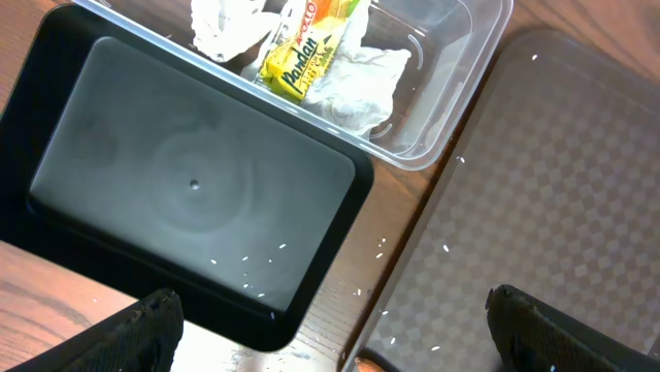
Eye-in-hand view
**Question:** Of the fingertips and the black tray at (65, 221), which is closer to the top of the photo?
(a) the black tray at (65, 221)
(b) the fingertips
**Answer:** a

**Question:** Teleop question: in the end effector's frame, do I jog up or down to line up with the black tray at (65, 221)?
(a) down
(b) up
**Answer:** a

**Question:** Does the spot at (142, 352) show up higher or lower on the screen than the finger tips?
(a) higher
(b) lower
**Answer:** b

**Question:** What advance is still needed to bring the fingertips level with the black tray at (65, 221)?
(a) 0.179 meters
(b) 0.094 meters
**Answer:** a

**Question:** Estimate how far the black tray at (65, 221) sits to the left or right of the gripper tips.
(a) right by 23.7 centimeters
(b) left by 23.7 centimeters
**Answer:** b

